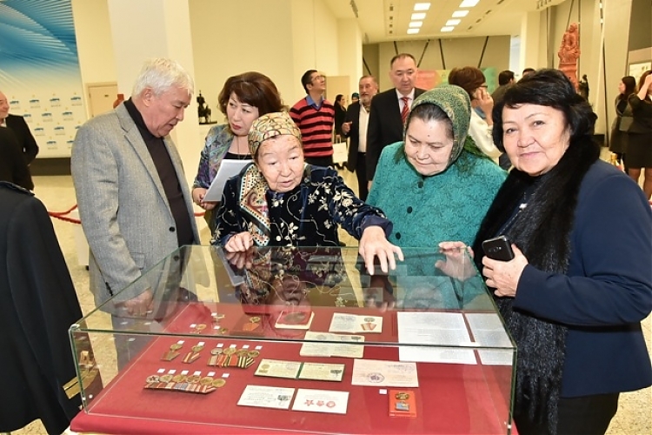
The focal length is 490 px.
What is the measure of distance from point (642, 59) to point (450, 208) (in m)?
10.6

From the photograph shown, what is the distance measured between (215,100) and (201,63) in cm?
63

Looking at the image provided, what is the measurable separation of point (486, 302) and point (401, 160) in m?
0.88

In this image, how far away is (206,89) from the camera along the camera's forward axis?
27.1ft

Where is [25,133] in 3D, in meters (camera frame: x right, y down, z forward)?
(-3.37, -0.94, 5.48)

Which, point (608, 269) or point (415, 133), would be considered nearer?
point (608, 269)

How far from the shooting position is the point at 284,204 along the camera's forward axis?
5.94ft

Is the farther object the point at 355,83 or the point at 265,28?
the point at 355,83

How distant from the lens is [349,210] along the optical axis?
179 cm

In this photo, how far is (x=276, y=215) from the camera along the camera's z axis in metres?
1.82

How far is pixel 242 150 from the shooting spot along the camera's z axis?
2.72 meters

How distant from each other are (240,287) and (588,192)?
105 cm

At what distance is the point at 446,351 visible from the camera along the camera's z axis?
1.08 meters

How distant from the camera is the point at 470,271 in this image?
1.49 m

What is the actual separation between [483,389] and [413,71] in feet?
13.4

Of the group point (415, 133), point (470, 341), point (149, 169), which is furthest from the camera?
point (149, 169)

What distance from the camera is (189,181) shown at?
18.1ft

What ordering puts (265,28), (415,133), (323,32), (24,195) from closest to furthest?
(24,195), (415,133), (265,28), (323,32)

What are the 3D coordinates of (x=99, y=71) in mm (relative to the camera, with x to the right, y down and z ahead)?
(-4898, -3149, 10578)

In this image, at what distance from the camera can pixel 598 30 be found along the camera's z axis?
41.8 ft

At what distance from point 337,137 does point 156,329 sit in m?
9.17

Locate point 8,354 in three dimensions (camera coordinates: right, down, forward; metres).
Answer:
(-0.98, 0.42, 1.51)

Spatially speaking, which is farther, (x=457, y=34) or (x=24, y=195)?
(x=457, y=34)
